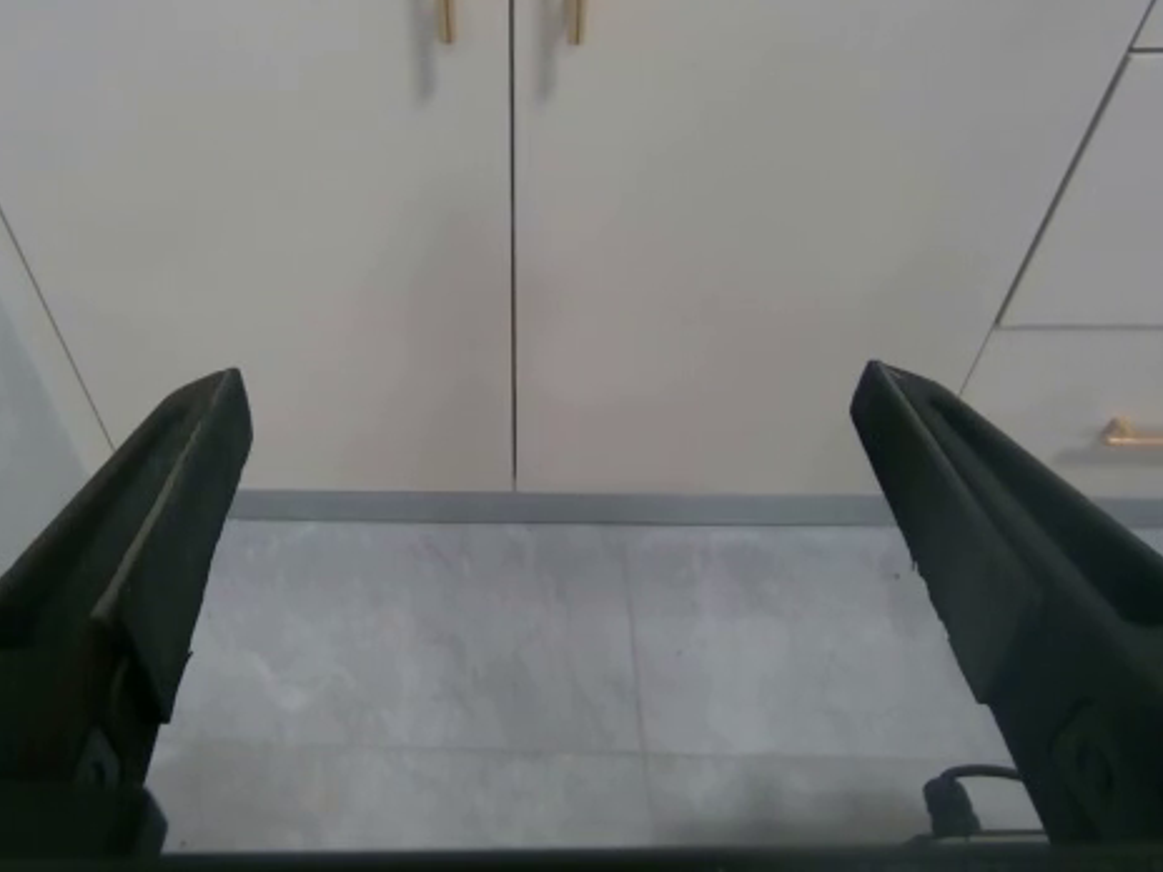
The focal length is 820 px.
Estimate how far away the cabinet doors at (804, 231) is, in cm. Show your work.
Physical size ≈ 42.5 cm
Opposite edges: (517, 231), (1033, 231)
Size in the image = 1033 − 517 = 516 px
Distance from the camera = focal length × physical size / size in the image = 820 × 42.5 / 516 = 67.5 cm
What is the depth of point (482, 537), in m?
1.00
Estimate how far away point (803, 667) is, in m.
0.88
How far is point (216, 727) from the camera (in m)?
0.84
